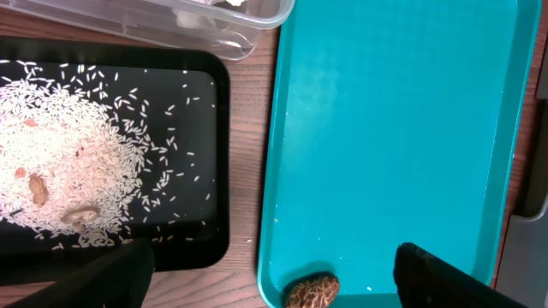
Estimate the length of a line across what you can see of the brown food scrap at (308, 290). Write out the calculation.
True size ≈ 5.0 cm
Edges: (291, 290), (338, 290)
Size in the image = 338 − 291 = 47 px
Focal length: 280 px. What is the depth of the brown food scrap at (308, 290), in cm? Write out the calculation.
Depth = focal length × true size ÷ size in the image = 280 × 5.0 ÷ 47 = 29.8 cm
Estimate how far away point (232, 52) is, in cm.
26.2
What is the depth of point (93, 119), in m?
0.243
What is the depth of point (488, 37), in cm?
32.8
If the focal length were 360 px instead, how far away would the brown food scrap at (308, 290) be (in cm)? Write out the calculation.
Depth = focal length × true size ÷ size in the image = 360 × 5.0 ÷ 47 = 38.3 cm
